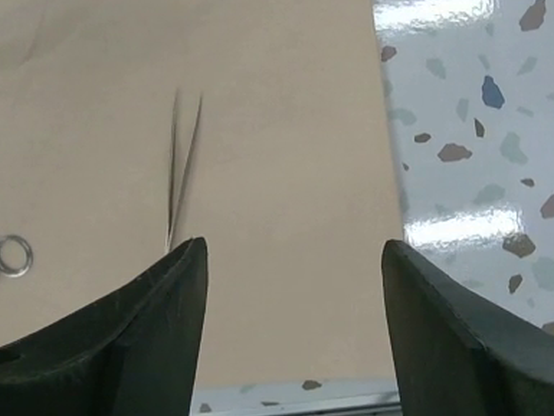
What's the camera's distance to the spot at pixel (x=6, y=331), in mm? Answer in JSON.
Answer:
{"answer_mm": 417}
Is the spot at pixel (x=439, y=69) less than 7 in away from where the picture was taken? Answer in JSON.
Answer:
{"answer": false}
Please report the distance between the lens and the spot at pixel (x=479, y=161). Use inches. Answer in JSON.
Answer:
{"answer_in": 14.0}
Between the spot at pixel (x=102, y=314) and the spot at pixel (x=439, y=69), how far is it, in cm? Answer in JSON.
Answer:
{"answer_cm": 30.5}
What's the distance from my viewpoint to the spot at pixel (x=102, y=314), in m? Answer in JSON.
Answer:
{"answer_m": 0.095}
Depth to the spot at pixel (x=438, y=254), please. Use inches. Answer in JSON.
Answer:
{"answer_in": 14.6}
